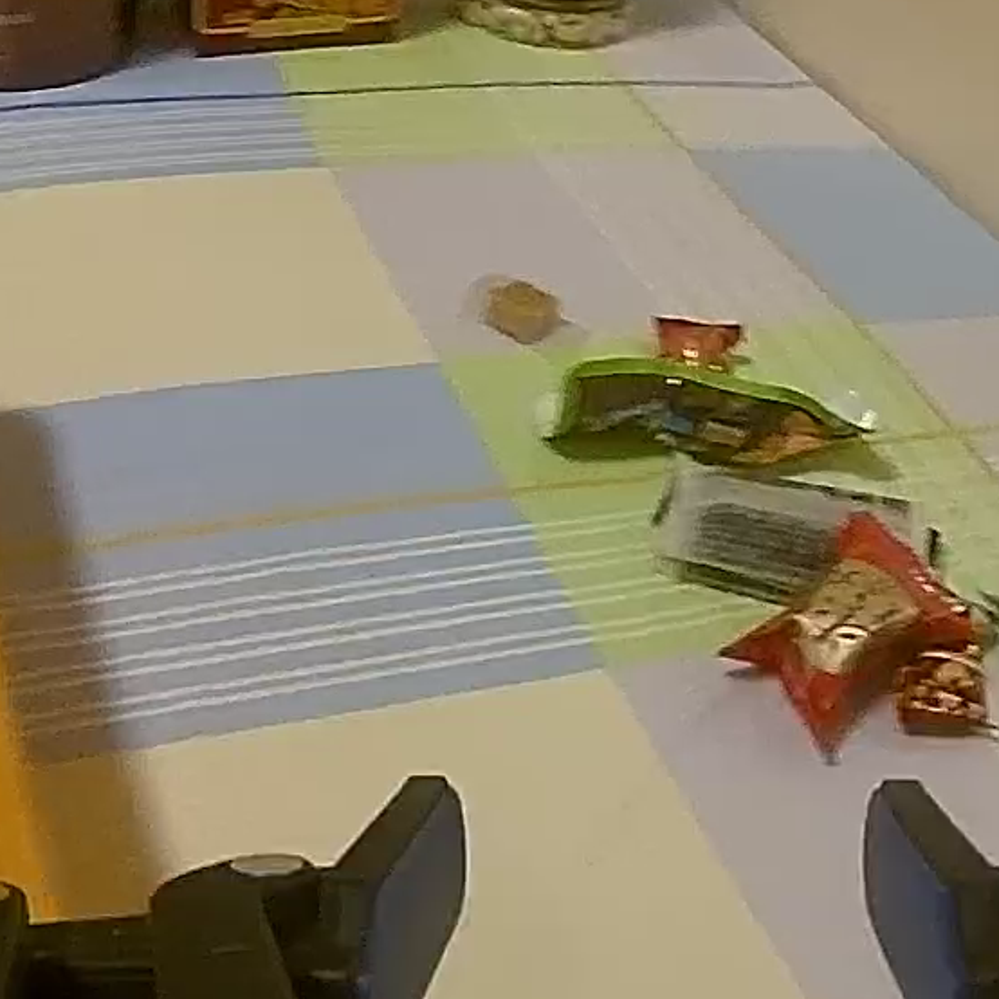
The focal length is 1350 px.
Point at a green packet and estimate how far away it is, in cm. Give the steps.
Location: (720, 417)
Edge pixels: (558, 392), (864, 433)
Size in the image = √((864 - 558)² + (433 - 392)²) = 309 px
Physical size ≈ 10.5 cm
Depth = focal length × physical size / size in the image = 1350 × 10.5 / 309 = 45.9 cm
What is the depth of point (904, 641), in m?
0.37
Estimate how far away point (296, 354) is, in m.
0.46
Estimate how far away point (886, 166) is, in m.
0.66
